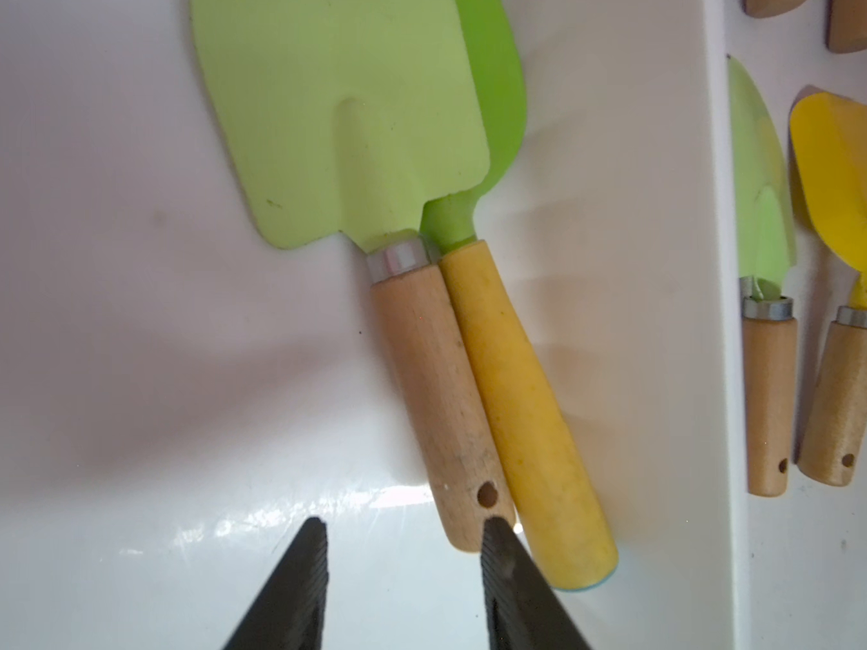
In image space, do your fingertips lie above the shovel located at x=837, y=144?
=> no
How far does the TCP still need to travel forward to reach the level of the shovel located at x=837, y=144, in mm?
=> 158
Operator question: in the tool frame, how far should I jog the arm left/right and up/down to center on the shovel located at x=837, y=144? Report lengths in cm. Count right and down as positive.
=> (21.3, -5.7)
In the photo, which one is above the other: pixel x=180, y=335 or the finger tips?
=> pixel x=180, y=335
